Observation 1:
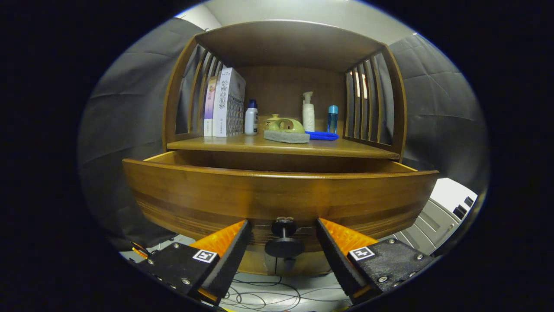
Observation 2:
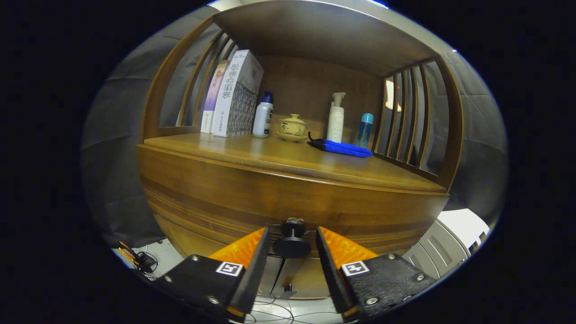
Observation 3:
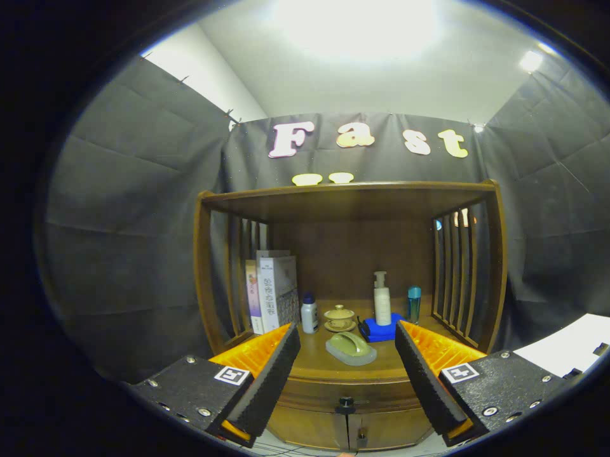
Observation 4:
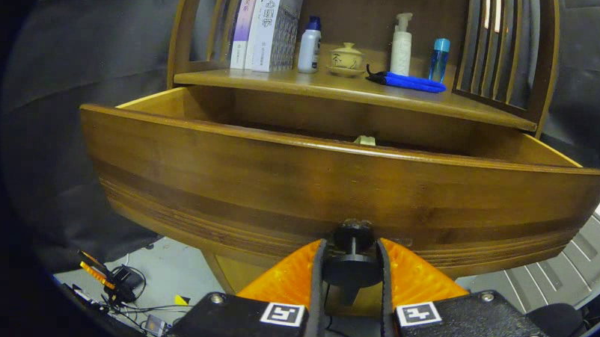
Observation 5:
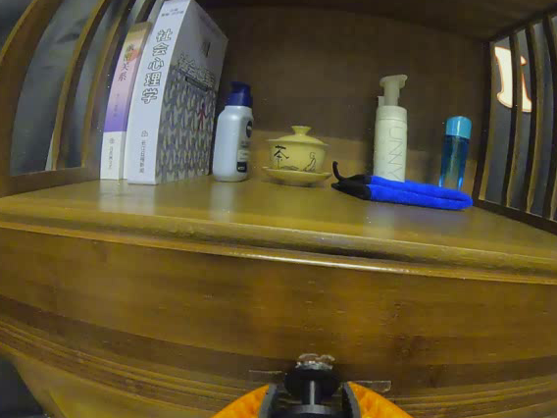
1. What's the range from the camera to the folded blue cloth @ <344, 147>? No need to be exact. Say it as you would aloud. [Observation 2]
Three hundred twenty millimetres
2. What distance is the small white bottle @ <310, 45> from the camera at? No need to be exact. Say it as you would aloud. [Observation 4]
Four hundred twenty-three millimetres
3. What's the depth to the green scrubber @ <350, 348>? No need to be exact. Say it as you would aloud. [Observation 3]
Three hundred fifty-three millimetres
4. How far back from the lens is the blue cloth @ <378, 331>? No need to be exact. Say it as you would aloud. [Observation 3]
Four hundred thirty-four millimetres
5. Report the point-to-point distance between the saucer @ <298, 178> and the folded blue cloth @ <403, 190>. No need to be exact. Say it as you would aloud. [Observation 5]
One hundred twenty-two millimetres
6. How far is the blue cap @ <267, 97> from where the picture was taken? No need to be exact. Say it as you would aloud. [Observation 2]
Three hundred twenty-four millimetres
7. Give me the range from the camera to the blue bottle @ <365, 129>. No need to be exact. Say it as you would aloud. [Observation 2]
Three hundred seventy-two millimetres
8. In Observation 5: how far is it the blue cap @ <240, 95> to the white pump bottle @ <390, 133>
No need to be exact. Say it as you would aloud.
One hundred ninety-three millimetres
